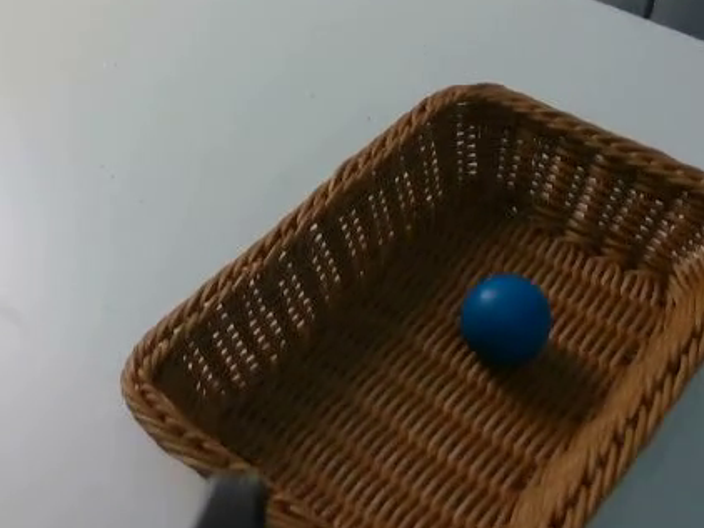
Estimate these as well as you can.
To get the blue ball out of the picture by the longest sideways route, do I slide it left or right? Return JSON.
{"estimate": "left"}
From which side should air be blown at the blue ball to move it toward the photo's middle, right or left? Return JSON.
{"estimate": "right"}
